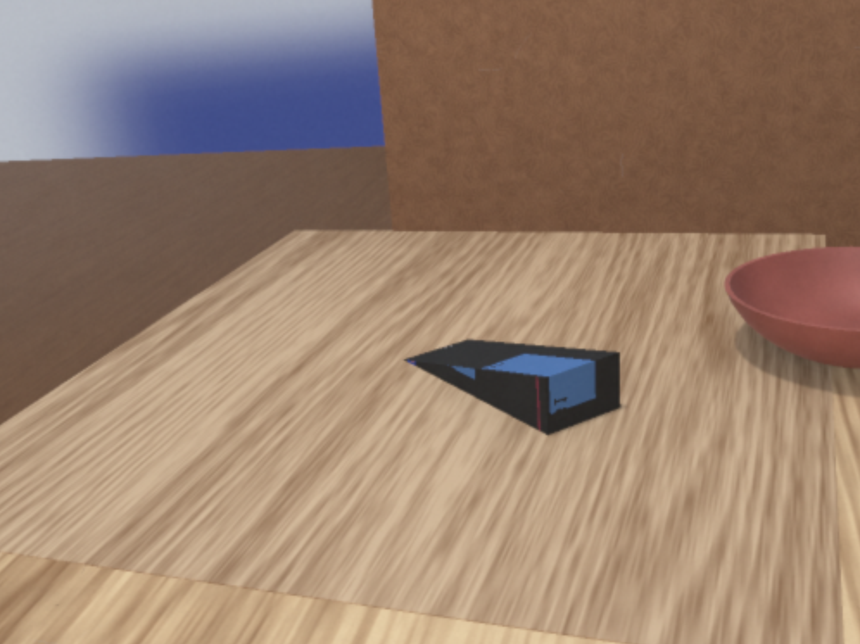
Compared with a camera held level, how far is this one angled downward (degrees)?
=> about 20 degrees
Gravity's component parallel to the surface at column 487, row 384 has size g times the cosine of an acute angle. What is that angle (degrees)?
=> about 0 degrees
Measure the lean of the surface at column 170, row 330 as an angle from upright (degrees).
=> about 90 degrees
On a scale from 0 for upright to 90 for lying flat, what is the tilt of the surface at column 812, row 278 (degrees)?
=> about 39 degrees
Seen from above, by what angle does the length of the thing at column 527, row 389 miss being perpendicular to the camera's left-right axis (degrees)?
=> about 32 degrees
